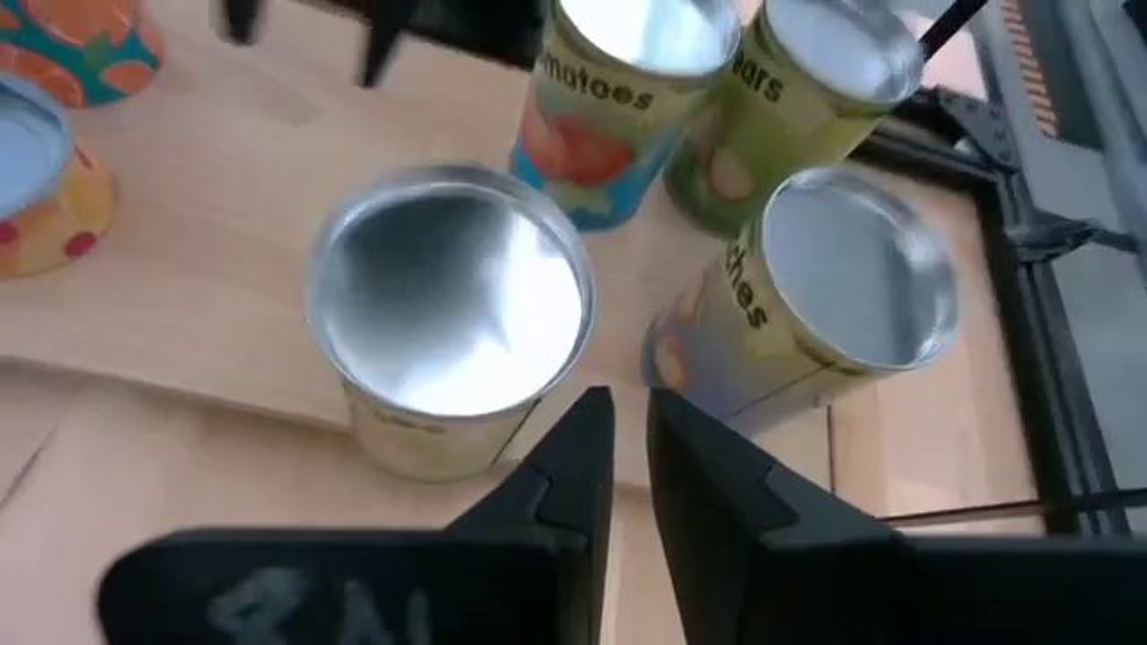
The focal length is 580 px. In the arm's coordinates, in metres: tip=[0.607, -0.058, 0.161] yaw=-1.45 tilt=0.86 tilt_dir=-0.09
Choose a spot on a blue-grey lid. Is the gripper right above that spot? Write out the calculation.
Blue-grey lid: at (33, 117)
Going straight down, the gripper lands at: (522, 522)
Offset right in the image: about -0.183 m
Offset up in the image: about 0.118 m
Image right, in the arm's axes = (cos(yaw), sin(yaw)) = (cos(-1.45), sin(-1.45)) = (0.121, -0.993)
Image up, in the arm's axes = (-sin(yaw), cos(yaw)) = (0.993, 0.121)
Move = offset right * image right + offset up * image up = -0.183 * (0.121, -0.993) + 0.118 * (0.993, 0.121) = (0.095, 0.196) m
Goal = tip + move = (0.607, -0.058) + (0.095, 0.196) = (0.702, 0.138) m
Distance to move = sqrt(0.095^2 + 0.196^2) = 0.218 m
Lined up (within 0.02 m)? 0.218 >= 0.02, so no
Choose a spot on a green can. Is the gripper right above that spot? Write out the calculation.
Green can: at (827, 68)
Going straight down, the gripper lands at: (522, 522)
Offset right in the image: about 0.086 m
Offset up in the image: about 0.143 m
Image right, in the arm's axes = (cos(yaw), sin(yaw)) = (cos(-1.45), sin(-1.45)) = (0.121, -0.993)
Image up, in the arm's axes = (-sin(yaw), cos(yaw)) = (0.993, 0.121)
Move = offset right * image right + offset up * image up = 0.086 * (0.121, -0.993) + 0.143 * (0.993, 0.121) = (0.152, -0.068) m
Goal = tip + move = (0.607, -0.058) + (0.152, -0.068) = (0.759, -0.126) m
Distance to move = sqrt(0.152^2 + (-0.068)^2) = 0.167 m
Lined up (within 0.02 m)? 0.167 >= 0.02, so no
